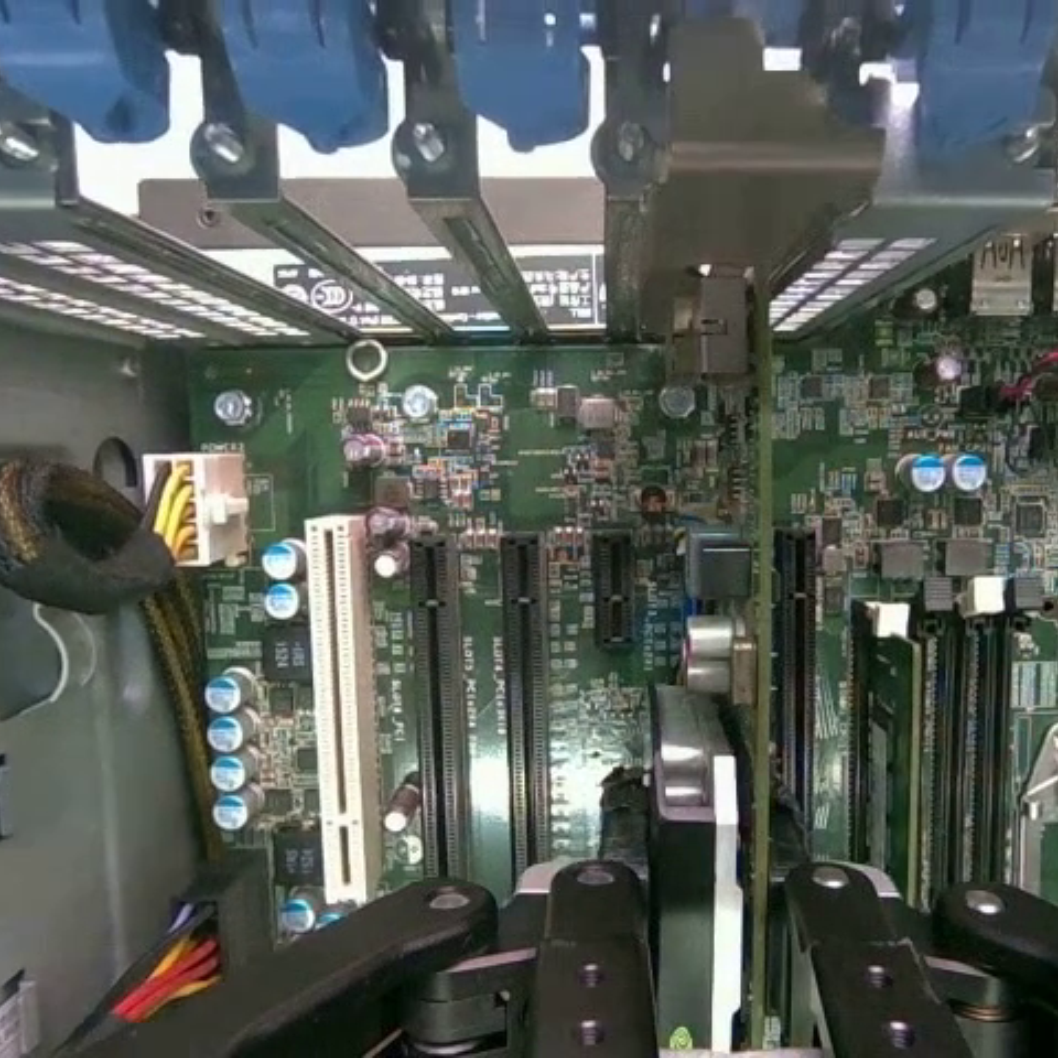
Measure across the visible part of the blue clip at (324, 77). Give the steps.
Actual size ≈ 1.3 cm
Edges: (234, 77), (386, 77)
Size in pixels = 386 − 234 = 152 px
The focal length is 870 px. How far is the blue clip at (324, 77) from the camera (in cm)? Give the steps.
Distance = focal length × actual size ÷ size in pixels = 870 × 1.3 ÷ 152 = 7.4 cm
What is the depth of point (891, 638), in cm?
18.4
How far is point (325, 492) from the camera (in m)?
0.196
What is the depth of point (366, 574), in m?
0.194
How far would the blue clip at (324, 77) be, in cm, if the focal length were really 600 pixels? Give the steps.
Distance = focal length × actual size ÷ size in pixels = 600 × 1.3 ÷ 152 = 5.1 cm
